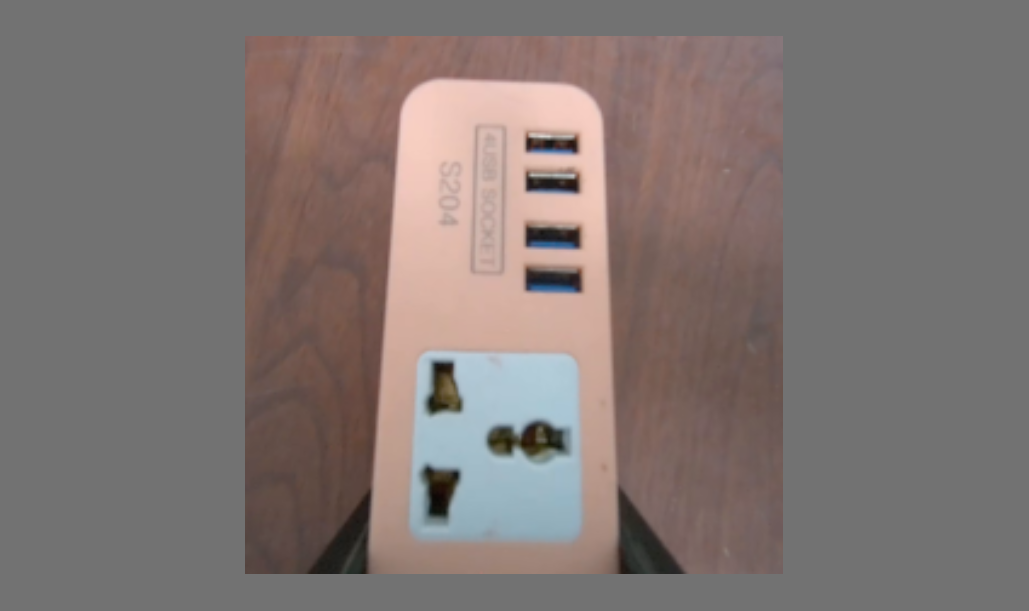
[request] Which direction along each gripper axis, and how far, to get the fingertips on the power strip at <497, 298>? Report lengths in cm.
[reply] Right 0.0 centimetres, up 4.8 centimetres, forward 0.9 centimetres
